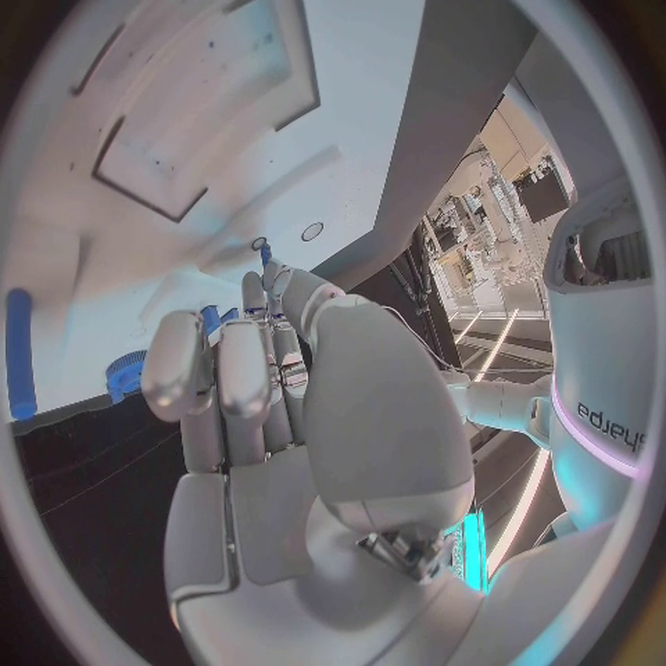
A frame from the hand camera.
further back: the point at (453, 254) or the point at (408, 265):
The point at (453, 254)
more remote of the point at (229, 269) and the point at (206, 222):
The point at (229, 269)
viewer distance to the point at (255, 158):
7.0 centimetres
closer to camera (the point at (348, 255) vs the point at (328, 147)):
The point at (328, 147)
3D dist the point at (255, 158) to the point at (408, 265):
72.5 centimetres
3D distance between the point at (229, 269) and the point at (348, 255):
20.6 centimetres
